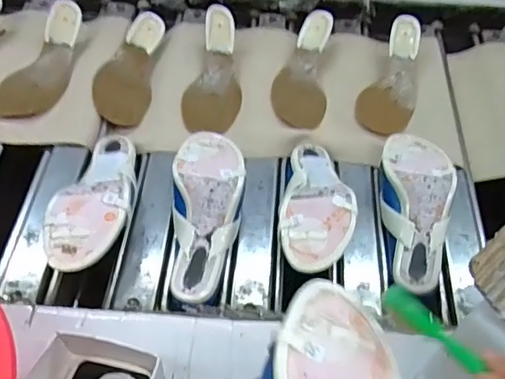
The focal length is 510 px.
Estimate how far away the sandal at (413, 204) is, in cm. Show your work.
Edges: (420, 137), (414, 294)
Physical size ≈ 19.6 cm
Size in the image = √((420 - 414)² + (294 - 137)²) = 157 px
Depth = focal length · physical size / size in the image = 510 · 19.6 / 157 = 63.7 cm
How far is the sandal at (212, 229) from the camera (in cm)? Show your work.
Edges: (208, 131), (205, 303)
Physical size ≈ 20.6 cm
Size in the image = √((208 - 205)² + (303 - 131)²) = 172 px
Depth = focal length · physical size / size in the image = 510 · 20.6 / 172 = 61.1 cm
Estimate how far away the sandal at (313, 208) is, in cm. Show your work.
Edges: (323, 148), (297, 271)
Physical size ≈ 15.7 cm
Size in the image = √((323 - 297)² + (271 - 148)²) = 126 px
Depth = focal length · physical size / size in the image = 510 · 15.7 / 126 = 63.5 cm
